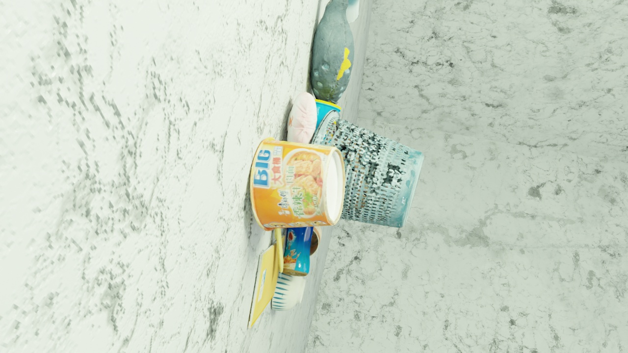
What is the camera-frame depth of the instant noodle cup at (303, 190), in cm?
70.2
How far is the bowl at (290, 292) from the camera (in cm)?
110.5
